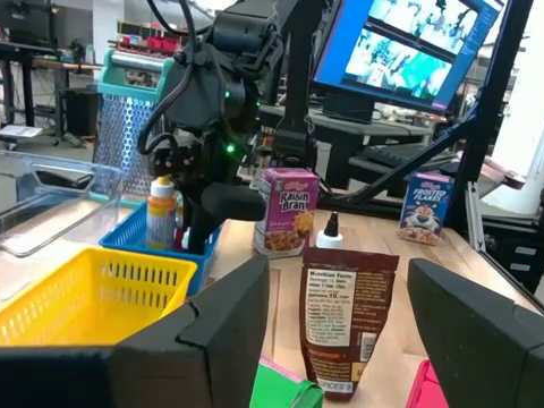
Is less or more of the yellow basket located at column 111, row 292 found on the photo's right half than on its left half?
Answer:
Less.
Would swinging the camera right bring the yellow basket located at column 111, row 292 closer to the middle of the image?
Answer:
No.
